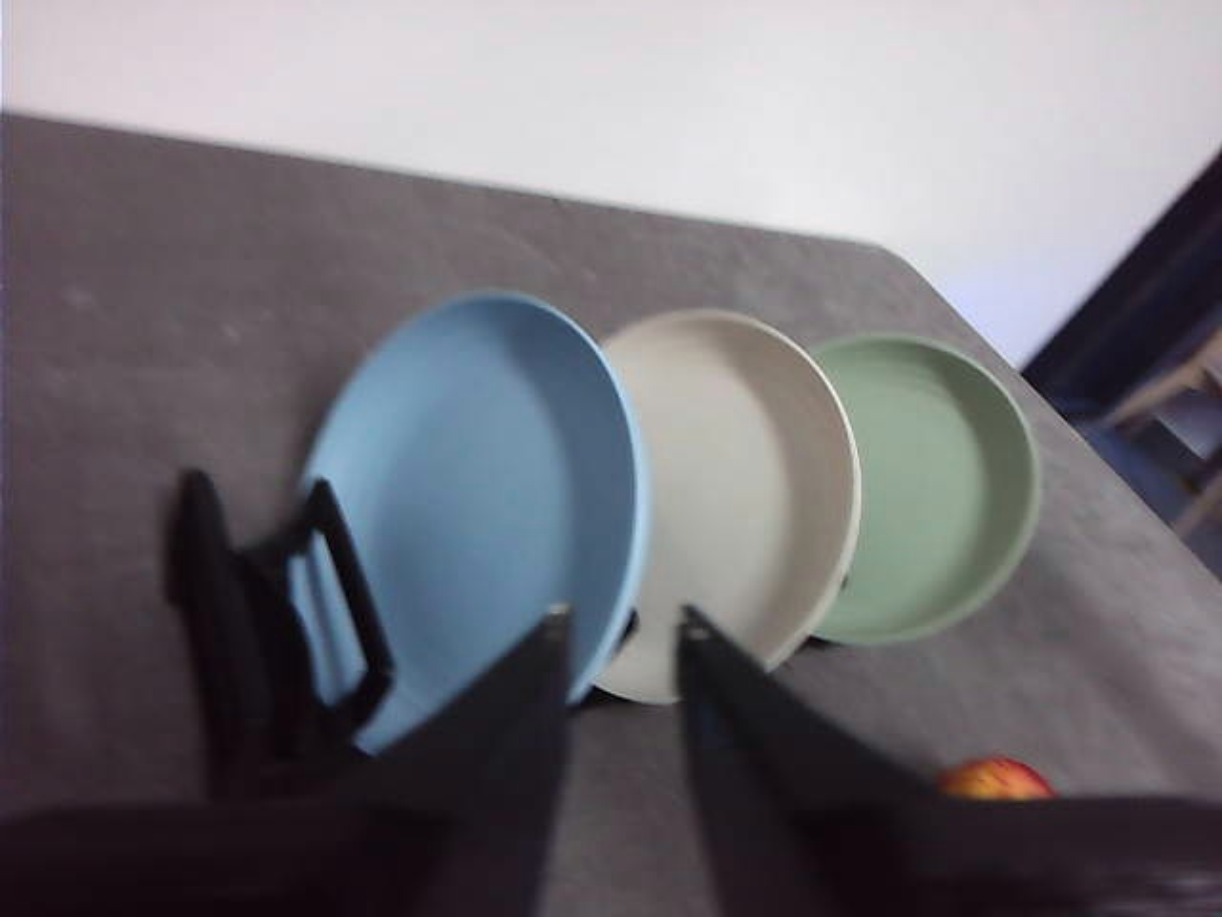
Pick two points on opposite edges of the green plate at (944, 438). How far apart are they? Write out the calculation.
True size ≈ 17.9 cm
Opposite edges: (926, 340), (928, 632)
Size in pixels = √((928 − 926)² + (632 − 340)²) = 292 px
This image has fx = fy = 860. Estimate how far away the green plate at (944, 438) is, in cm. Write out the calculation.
Depth = focal length × true size ÷ size in pixels = 860 × 17.9 ÷ 292 = 52.7 cm
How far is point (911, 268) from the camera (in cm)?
116.9
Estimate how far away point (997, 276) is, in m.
1.343
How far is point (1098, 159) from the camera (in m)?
1.231
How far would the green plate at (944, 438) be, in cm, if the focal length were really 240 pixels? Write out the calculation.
Depth = focal length × true size ÷ size in pixels = 240 × 17.9 ÷ 292 = 14.7 cm
